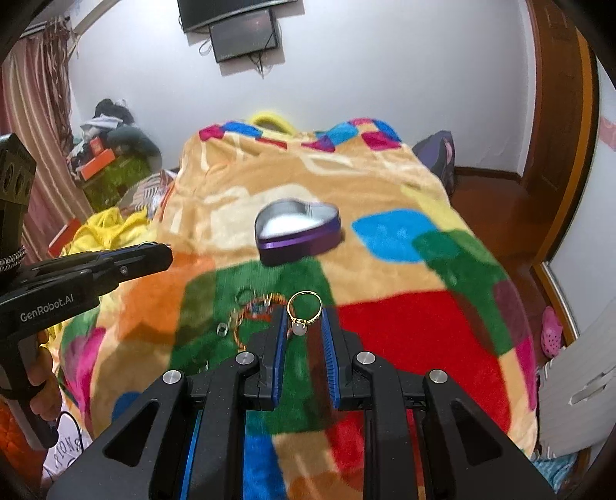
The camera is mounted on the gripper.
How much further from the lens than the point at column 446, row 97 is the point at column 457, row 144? 8.8 inches
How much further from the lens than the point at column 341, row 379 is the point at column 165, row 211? 20.9 inches
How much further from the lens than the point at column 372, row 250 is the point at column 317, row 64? 33.1 inches
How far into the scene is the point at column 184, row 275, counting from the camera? 10.0 inches
